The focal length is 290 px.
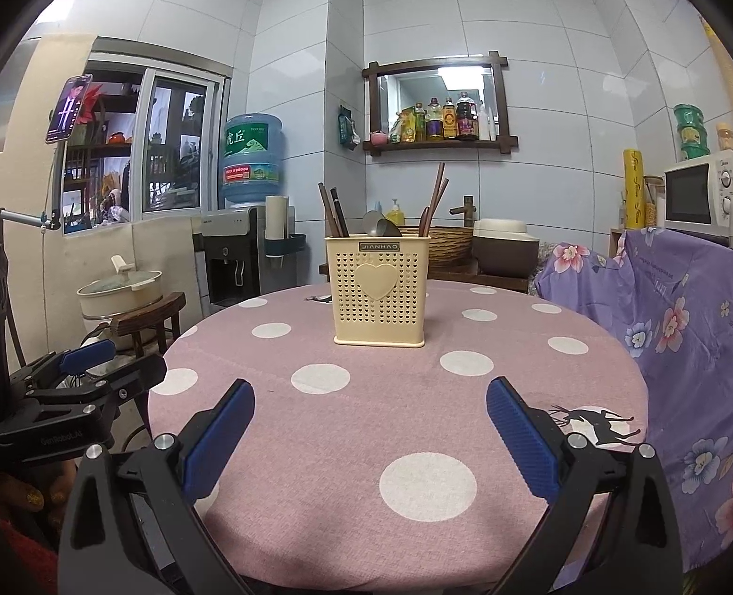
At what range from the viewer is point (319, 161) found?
3.653ft

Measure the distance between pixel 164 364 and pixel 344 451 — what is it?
153 mm

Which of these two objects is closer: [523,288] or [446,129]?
[523,288]

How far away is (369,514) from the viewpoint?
15.2 cm

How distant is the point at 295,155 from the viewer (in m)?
1.150

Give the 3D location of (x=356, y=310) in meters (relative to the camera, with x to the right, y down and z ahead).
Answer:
(-0.015, 0.018, 0.407)

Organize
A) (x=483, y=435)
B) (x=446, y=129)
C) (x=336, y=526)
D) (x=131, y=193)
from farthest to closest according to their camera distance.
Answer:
(x=446, y=129) → (x=131, y=193) → (x=483, y=435) → (x=336, y=526)

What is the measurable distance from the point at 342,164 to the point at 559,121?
1.086m

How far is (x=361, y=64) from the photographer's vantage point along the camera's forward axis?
1.250m

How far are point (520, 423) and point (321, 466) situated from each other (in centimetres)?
17.2

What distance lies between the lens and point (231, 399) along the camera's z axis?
0.089 meters

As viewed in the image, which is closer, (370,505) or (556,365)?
(370,505)

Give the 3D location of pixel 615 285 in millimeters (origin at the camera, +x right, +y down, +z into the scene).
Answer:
(819, -39, 694)

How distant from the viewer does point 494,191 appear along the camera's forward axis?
1.213m

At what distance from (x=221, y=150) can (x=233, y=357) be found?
1.213m

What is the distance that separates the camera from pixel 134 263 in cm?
84.1

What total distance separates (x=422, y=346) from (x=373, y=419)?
0.175 m

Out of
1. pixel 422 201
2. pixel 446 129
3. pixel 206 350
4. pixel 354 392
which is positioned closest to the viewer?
pixel 354 392

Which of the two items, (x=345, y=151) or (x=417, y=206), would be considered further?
(x=417, y=206)

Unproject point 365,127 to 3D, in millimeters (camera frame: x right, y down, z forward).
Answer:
(-7, -916, 1370)

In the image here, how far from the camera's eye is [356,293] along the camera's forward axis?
399 millimetres

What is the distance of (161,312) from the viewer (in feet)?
1.846

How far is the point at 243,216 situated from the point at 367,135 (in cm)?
83.4
